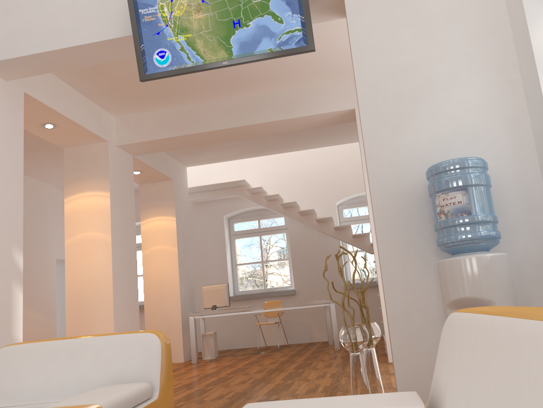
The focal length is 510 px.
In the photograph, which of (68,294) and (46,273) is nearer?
(68,294)

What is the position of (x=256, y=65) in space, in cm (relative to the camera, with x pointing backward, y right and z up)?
(-577, -17, 156)

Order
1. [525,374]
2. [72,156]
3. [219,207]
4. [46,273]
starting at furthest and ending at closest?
[219,207] → [46,273] → [72,156] → [525,374]

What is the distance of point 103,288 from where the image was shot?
20.5 feet

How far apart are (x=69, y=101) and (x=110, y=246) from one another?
1.79 m

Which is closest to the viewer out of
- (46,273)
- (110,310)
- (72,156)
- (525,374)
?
(525,374)

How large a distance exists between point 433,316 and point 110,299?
4.17 meters

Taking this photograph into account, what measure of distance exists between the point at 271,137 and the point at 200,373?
150 inches

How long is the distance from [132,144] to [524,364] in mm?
6490

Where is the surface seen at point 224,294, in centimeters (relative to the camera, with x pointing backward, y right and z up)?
(-825, -76, -145)

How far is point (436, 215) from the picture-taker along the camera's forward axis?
3.19 metres

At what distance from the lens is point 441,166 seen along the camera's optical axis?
3.13 metres

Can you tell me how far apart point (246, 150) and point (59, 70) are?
4.44m

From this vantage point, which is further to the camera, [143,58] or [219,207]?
[219,207]

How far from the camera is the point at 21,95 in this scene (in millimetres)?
4963

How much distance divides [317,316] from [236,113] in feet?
15.7

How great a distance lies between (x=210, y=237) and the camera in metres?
10.5

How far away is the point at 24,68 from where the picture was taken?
4563 mm

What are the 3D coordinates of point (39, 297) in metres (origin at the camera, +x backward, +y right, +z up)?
(-9.03, -4.07, -1.63)

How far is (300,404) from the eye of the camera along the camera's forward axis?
1512 mm

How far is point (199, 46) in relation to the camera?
393cm

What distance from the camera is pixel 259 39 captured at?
3.86 m
